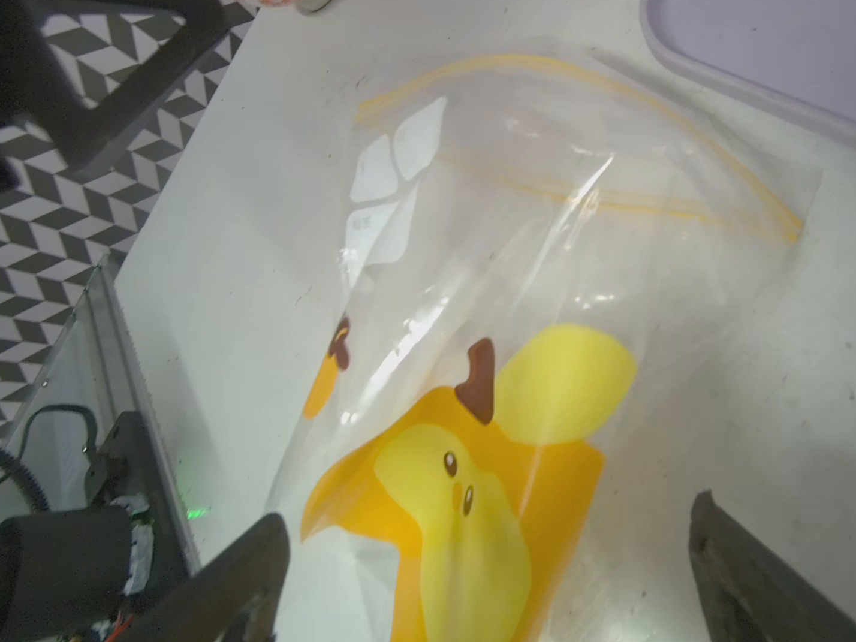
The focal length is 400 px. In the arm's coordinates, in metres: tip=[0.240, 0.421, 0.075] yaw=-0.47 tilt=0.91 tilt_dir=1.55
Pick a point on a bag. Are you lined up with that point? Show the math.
Bag: pixel (515, 241)
Going straight down, the gripper lands at: (481, 520)
Offset right in the image ≈ -0.002 m
Offset up in the image ≈ 0.095 m
Image right, in the arm's axes = (cos(yaw), sin(yaw)) = (cos(-0.47), sin(-0.47)) = (0.892, -0.453)
Image up, in the arm's axes = (-sin(yaw), cos(yaw)) = (0.453, 0.892)
Move = offset right * image right + offset up * image up = -0.002 * (0.892, -0.453) + 0.095 * (0.453, 0.892) = (0.041, 0.086) m
New position = tip + move = (0.240, 0.421) + (0.041, 0.086) = (0.281, 0.507) m
Length of the move = sqrt(0.041^2 + 0.086^2) = 0.095 m
Lined up (within 0.02 m)? 0.095 >= 0.02, so no
